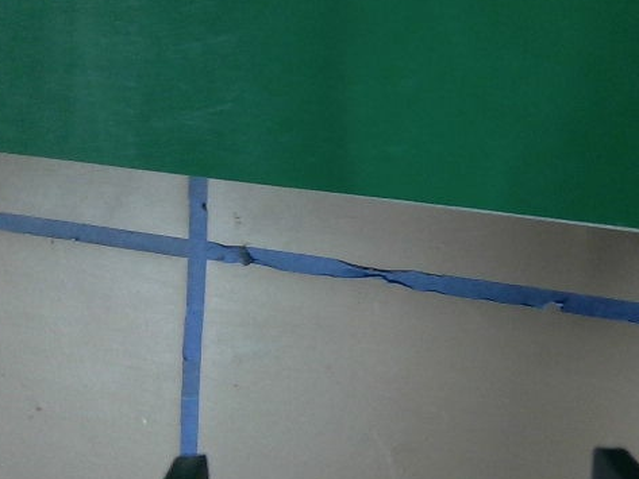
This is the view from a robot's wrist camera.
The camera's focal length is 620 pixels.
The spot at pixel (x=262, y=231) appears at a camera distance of 31.5 cm.
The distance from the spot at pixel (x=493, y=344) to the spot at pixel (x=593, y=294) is 5.2 cm.
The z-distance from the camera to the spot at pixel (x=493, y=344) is 29.9 cm.
